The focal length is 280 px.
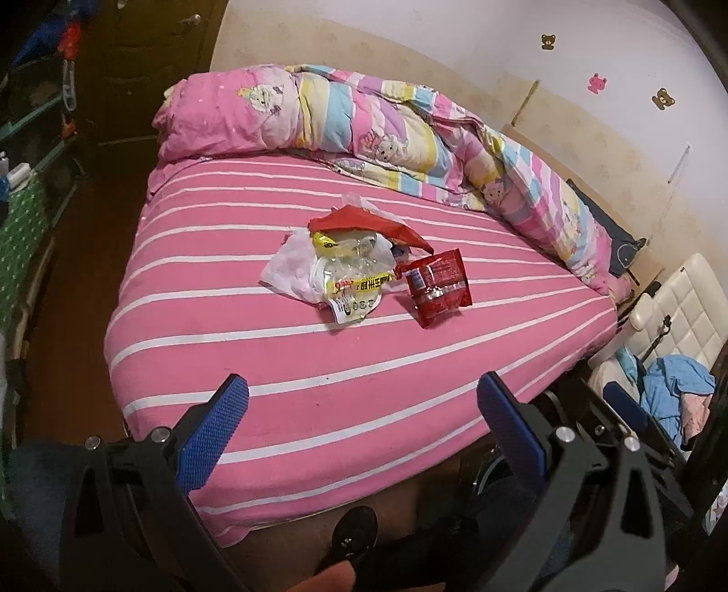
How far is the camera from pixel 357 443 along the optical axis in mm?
290

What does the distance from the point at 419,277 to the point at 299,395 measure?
0.229m

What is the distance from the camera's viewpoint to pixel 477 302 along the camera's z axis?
1.661 feet

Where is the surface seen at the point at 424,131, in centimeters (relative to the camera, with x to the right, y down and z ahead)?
(18.6, -48.7, 71.1)

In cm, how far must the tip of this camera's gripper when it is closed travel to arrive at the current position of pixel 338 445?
19.9

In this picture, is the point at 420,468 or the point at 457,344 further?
the point at 457,344

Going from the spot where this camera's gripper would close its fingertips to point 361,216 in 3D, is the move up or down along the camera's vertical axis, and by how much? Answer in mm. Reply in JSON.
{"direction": "up", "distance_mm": 159}

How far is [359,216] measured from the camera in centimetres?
41.9

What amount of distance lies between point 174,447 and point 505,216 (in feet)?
3.403

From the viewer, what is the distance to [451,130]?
0.698 metres

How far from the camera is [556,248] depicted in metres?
0.827

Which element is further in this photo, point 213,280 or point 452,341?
point 452,341

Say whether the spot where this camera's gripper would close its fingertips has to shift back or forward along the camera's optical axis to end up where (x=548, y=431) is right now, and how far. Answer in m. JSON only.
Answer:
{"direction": "back", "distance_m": 0.062}

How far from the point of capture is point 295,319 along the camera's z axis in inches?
13.41

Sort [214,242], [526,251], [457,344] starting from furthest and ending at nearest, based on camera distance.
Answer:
[526,251] → [457,344] → [214,242]

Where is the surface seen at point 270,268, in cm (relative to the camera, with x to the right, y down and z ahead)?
(-11.8, -3.7, 34.9)

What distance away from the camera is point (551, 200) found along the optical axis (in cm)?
77.1

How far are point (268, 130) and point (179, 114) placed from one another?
23.2 centimetres

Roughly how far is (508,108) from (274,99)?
6.660 feet

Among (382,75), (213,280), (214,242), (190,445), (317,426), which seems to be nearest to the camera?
(190,445)

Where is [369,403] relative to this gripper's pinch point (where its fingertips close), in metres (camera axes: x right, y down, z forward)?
(0.009, 0.090, 0.184)

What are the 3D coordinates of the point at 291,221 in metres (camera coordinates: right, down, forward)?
(-0.122, -0.133, 0.467)

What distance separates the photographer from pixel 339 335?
34.9cm

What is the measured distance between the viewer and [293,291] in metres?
0.363

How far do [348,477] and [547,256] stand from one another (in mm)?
1012

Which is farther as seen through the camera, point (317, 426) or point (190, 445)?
point (317, 426)

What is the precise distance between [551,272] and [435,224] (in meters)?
0.490
